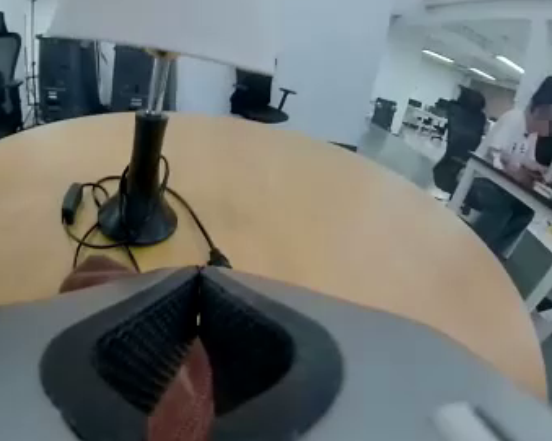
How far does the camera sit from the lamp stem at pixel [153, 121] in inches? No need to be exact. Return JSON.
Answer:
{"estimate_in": 8}
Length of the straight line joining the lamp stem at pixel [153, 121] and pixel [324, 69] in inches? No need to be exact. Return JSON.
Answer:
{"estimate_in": 109}
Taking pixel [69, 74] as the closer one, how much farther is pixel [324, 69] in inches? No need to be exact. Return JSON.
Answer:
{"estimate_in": 43}
